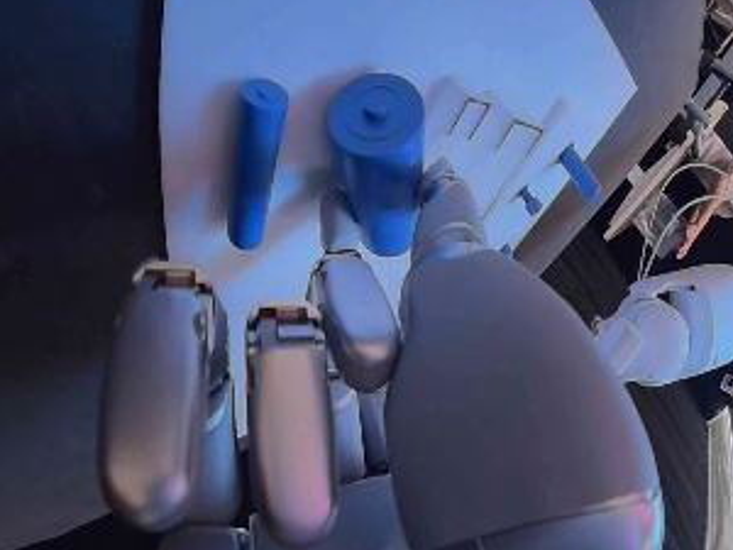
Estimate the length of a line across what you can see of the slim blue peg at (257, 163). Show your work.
Physical span ≈ 4.9 cm
Edge pixels: (248, 248), (266, 81)
Span in pixels = √((266 - 248)² + (248 - 81)²) = 168 px
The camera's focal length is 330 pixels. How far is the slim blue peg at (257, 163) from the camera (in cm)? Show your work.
Distance = focal length × physical span / span in pixels = 330 × 4.9 / 168 = 9.6 cm
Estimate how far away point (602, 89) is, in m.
0.236
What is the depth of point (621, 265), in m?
2.136
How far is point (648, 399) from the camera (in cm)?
168.9
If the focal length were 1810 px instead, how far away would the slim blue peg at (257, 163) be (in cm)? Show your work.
Distance = focal length × physical span / span in pixels = 1810 × 4.9 / 168 = 52.8 cm
